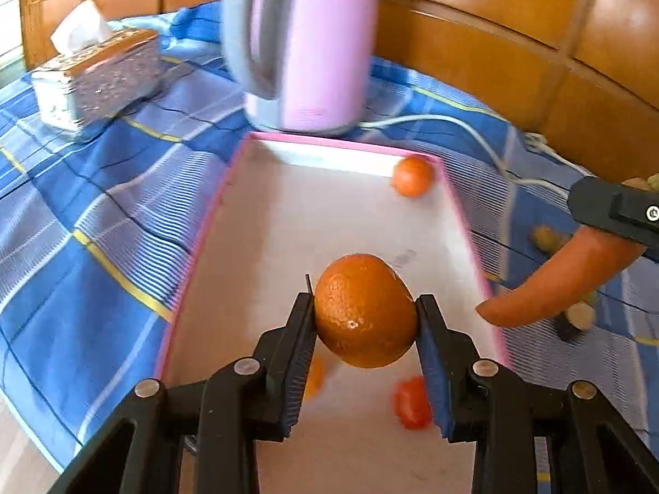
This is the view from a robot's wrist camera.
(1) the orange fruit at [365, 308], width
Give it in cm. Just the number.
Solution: 3.3
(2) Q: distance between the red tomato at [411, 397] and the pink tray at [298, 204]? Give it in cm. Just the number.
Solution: 17.8
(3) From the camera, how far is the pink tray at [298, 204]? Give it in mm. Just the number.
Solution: 278
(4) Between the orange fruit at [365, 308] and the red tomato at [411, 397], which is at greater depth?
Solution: red tomato
